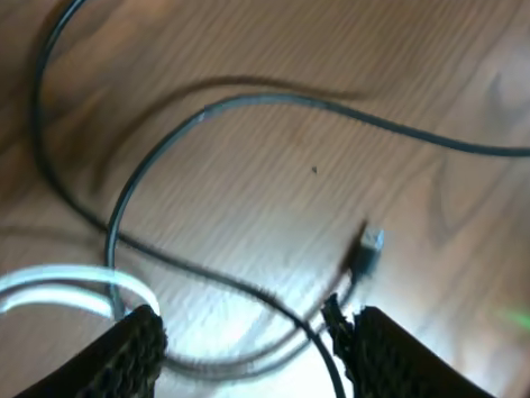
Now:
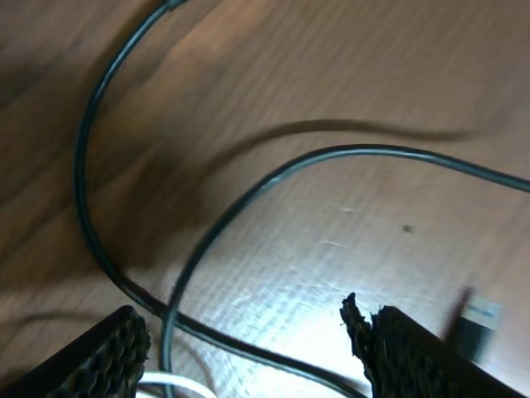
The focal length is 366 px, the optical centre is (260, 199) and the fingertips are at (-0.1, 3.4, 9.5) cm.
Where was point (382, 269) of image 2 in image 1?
[294, 202]
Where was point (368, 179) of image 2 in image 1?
[283, 127]
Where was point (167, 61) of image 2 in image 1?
[111, 20]
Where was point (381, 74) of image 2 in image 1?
[296, 39]
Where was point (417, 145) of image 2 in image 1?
[324, 99]
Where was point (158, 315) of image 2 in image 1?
[103, 233]
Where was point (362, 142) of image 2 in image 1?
[278, 93]
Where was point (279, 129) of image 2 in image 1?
[208, 81]
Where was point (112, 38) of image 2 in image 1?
out of view
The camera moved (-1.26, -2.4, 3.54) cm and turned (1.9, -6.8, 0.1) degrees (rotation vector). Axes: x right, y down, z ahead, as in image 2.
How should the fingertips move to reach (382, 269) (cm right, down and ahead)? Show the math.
In image 1: (294, 202)
Lens distortion: small
Without the rotation = (294, 202) rotated by (-1.9, 6.8, -0.1) degrees = (339, 214)
Shift in y = 214 - 269 = -55 px
Pixels from centre = 214 - 199 = 15 px
Depth = (focal length * move down - pixels from centre * move ahead) / shift = (366 * (-2.4) - 15 * 3.54) / (-55) = (-878.4 - 53.1) / (-55) = -931.5 / (-55) = 16.9 cm
Right of the camera = (x - centre x) * depth / focal length = (382 - 260) * 16.9 / 366 = 5.6 cm
Down from the camera = (y - centre y) * depth / focal length = (269 - 199) * 16.9 / 366 = 3.2 cm
Offset = (right, down, depth) - fingertips = (5.6, 3.2, 16.9) - (-0.1, 3.4, 9.5) = (5.7, -0.2, 7.4) cm
Is that point where the fingertips would close? no
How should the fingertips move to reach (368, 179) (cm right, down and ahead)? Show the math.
In image 1: (283, 127)
Lens distortion: small
Without the rotation = (283, 127) rotated by (-1.9, 6.8, -0.1) degrees = (327, 139)
Shift in x = 327 - 368 = -41 px
Pixels from centre = 327 - 260 = 67 px
Depth = (focal length * move right - pixels from centre * move ahead) / shift = (366 * (-1.26) - 67 * 3.54) / (-41) = (-461.16 - 237.18) / (-41) = -698.34 / (-41) = 17.0 cm
Right of the camera = (x - centre x) * depth / focal length = (368 - 260) * 17.0 / 366 = 5.0 cm
Down from the camera = (y - centre y) * depth / focal length = (179 - 199) * 17.0 / 366 = -0.9 cm
Offset = (right, down, depth) - fingertips = (5.0, -0.9, 17.0) - (-0.1, 3.4, 9.5) = (5.1, -4.3, 7.5) cm
Is that point where the fingertips would close? no
